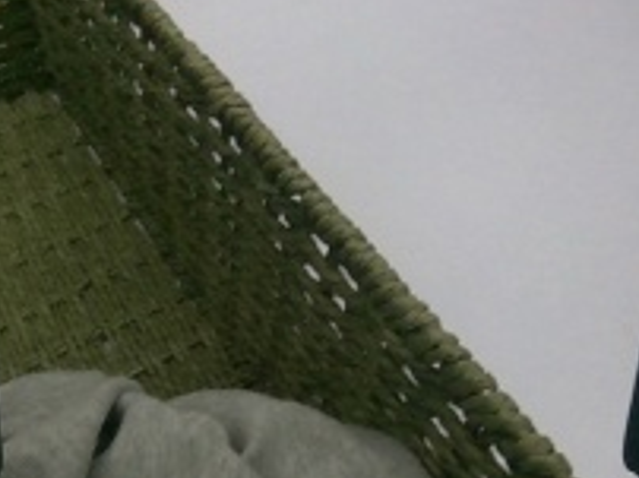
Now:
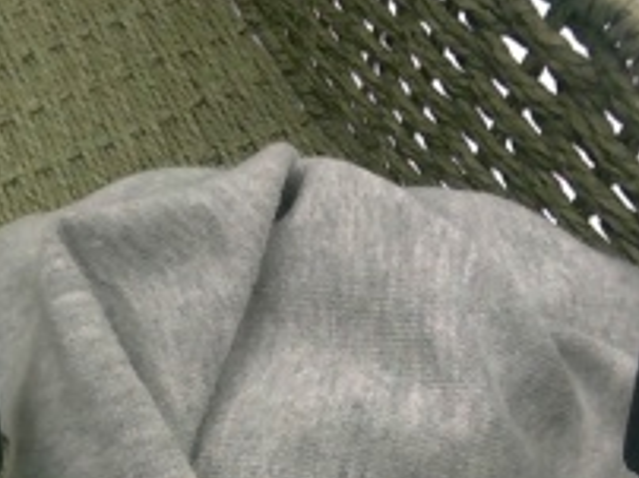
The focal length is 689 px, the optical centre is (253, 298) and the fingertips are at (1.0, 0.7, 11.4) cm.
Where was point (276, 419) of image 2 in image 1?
out of view
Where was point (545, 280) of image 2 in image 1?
[329, 477]
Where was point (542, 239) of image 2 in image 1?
[329, 440]
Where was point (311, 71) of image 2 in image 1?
[182, 257]
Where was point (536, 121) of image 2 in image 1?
[338, 329]
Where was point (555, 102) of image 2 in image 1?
[344, 319]
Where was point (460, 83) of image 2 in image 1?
[282, 292]
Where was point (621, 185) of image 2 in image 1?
[393, 388]
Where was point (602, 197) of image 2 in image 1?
[384, 396]
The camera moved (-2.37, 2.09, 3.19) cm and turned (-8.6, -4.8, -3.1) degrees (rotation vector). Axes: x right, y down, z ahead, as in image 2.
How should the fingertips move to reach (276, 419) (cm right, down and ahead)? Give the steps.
Match in image 1: out of view, so can't triangulate
Depth ~ 9.6 cm
Right of the camera = (x - centre x) * depth / focal length = (276 - 253) * 9.6 / 689 = 0.3 cm
Down from the camera = (y - centre y) * depth / focal length = (419 - 298) * 9.6 / 689 = 1.7 cm
From the fingertips = (right, down, depth) - fingertips = (0.3, 1.7, 9.6) - (1.0, 0.7, 11.4) = (-0.7, 1.0, -1.8) cm
Would closing now pinch that exact spot? yes
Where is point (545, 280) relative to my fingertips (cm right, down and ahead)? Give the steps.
Match in image 1: (329, 477)
Lens distortion: small
Corrected for the turn = (329, 477) rotated by (8.6, 4.8, 3.1) degrees = (378, 377)
Disparity in x = 378 - 545 = -167 px
Pixels from centre = 378 - 253 = 125 px
Depth = (focal length * move right - pixels from centre * move ahead) / disparity = (689 * (-2.37) - 125 * 3.19) / (-167) = (-1632.93 - 398.75) / (-167) = -2031.68 / (-167) = 12.2 cm
Right of the camera = (x - centre x) * depth / focal length = (545 - 253) * 12.2 / 689 = 5.2 cm
Down from the camera = (y - centre y) * depth / focal length = (280 - 298) * 12.2 / 689 = -0.3 cm
From the fingertips = (right, down, depth) - fingertips = (5.2, -0.3, 12.2) - (1.0, 0.7, 11.4) = (4.2, -1.0, 0.8) cm
Would closing now pinch that exact spot? maybe
